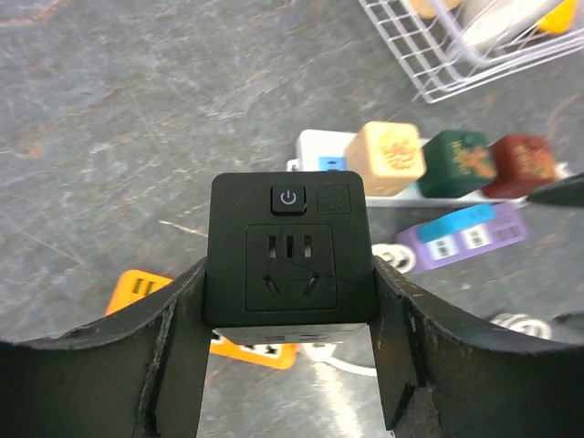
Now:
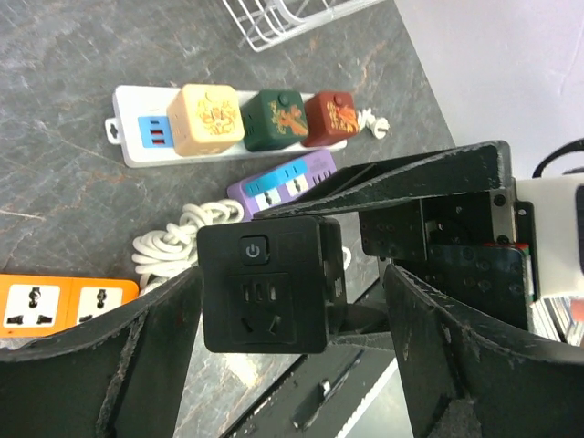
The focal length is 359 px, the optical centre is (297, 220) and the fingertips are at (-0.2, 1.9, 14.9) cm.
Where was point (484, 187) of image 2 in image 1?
out of view
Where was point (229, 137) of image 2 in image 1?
[409, 172]
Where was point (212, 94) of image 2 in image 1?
[393, 131]
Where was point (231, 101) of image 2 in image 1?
[412, 139]
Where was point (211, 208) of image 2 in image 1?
[382, 250]
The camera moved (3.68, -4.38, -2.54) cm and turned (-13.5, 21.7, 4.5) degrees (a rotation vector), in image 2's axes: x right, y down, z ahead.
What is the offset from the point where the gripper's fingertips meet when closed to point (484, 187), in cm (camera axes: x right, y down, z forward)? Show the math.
Match in image 1: out of view, so can't triangulate
Depth by eye ≈ 15.7 cm
Right of the camera = (x - centre x) · depth / focal length = (484 - 297) · 15.7 / 359 = 8.2 cm
Down from the camera = (y - centre y) · depth / focal length = (187 - 220) · 15.7 / 359 = -1.4 cm
From the fingertips = (right, down, depth) - fingertips = (8.2, -1.4, 15.7) - (-0.2, 1.9, 14.9) = (8.4, -3.3, 0.8) cm
Would the fingertips close on that exact spot? no
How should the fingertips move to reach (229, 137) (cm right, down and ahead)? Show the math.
Match in image 1: (409, 172)
Lens distortion: small
Corrected for the turn = (409, 172) rotated by (13.5, -21.7, -4.5) degrees = (264, 81)
Parallax in y = 81 - 137 = -56 px
Pixels from centre = 81 - 220 = -139 px
Depth = (focal length · move down - pixels from centre · move ahead) / parallax = (359 · (-4.38) - (-139) · (-2.54)) / (-56) = (-1572.42 - 353.06) / (-56) = -1925.48 / (-56) = 34.4 cm
Right of the camera = (x - centre x) · depth / focal length = (229 - 297) · 34.4 / 359 = -6.5 cm
Down from the camera = (y - centre y) · depth / focal length = (137 - 220) · 34.4 / 359 = -8.0 cm
From the fingertips = (right, down, depth) - fingertips = (-6.5, -8.0, 34.4) - (-0.2, 1.9, 14.9) = (-6.3, -9.9, 19.5) cm
Would the fingertips close on that exact spot? no
